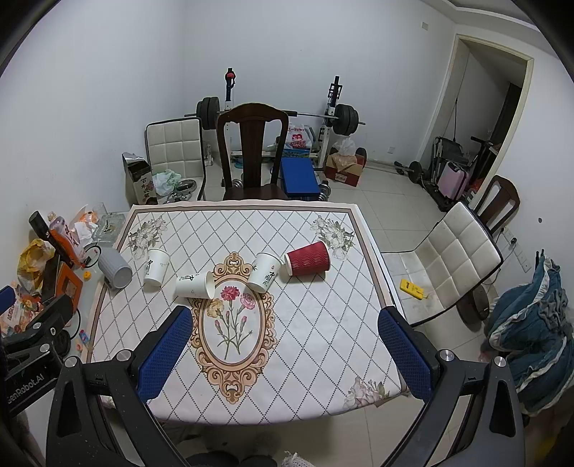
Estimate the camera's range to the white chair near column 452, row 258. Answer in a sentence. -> It's about 88.6 centimetres away.
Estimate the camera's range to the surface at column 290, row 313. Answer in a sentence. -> It's about 55.1 centimetres away.
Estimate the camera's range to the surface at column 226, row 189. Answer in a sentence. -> It's about 140.6 centimetres away.
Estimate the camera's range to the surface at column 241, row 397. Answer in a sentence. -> It's about 39.9 centimetres away.
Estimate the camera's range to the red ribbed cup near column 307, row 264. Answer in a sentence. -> It's about 58.5 centimetres away.
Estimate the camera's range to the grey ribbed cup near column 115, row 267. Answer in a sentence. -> It's about 48.1 centimetres away.
